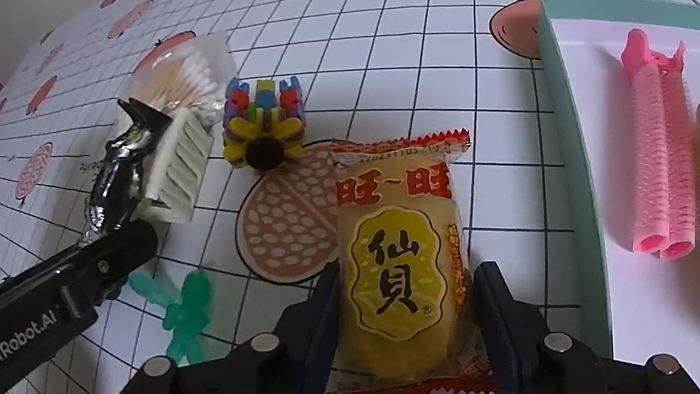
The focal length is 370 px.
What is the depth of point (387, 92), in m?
0.183
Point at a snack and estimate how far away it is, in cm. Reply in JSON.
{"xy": [407, 326], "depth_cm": 10.2}
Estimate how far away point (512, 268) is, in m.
0.129
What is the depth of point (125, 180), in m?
0.128
